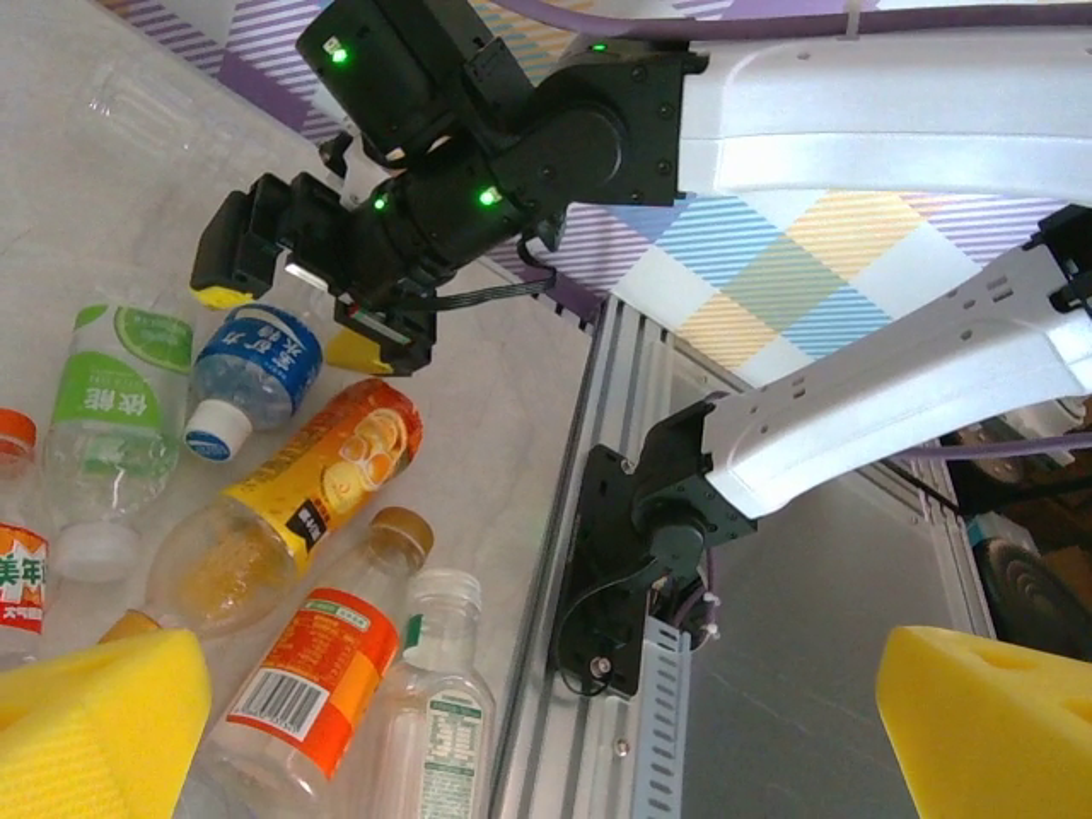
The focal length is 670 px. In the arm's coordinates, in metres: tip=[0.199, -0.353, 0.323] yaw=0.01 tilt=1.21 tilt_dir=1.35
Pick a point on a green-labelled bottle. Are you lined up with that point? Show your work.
Green-labelled bottle: at (113, 393)
Where the gripper would land, going straight down: below the image
Offset right in the image ≈ -0.100 m
Offset up in the image ≈ 0.187 m
Image right, in the arm's axes = (cos(yaw), sin(yaw)) = (cos(0.01), sin(0.01)) = (1.000, 0.010)
Image up, in the arm's axes = (-sin(yaw), cos(yaw)) = (-0.010, 1.000)
Move = offset right × image right + offset up × image up = -0.100 × (1.000, 0.010) + 0.187 × (-0.010, 1.000) = (-0.102, 0.186) m
New position = tip + move = (0.199, -0.353) + (-0.102, 0.186) = (0.097, -0.167) m
Length of the move = √((-0.102)² + 0.186²) = 0.212 m
Lined up (within 0.02 m)? 0.212 ≥ 0.02, so no
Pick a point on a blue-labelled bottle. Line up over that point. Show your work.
Blue-labelled bottle: at (256, 367)
Where the gripper would land, going straight down: below the image
Offset right in the image ≈ -0.042 m
Offset up in the image ≈ 0.227 m
Image right, in the arm's axes = (cos(yaw), sin(yaw)) = (cos(0.01), sin(0.01)) = (1.000, 0.010)
Image up, in the arm's axes = (-sin(yaw), cos(yaw)) = (-0.010, 1.000)
Move = offset right × image right + offset up × image up = -0.042 × (1.000, 0.010) + 0.227 × (-0.010, 1.000) = (-0.044, 0.227) m
New position = tip + move = (0.199, -0.353) + (-0.044, 0.227) = (0.155, -0.126) m
Length of the move = √((-0.044)² + 0.227²) = 0.231 m
Lined up to begin with (within 0.02 m)? 0.231 ≥ 0.02, so no
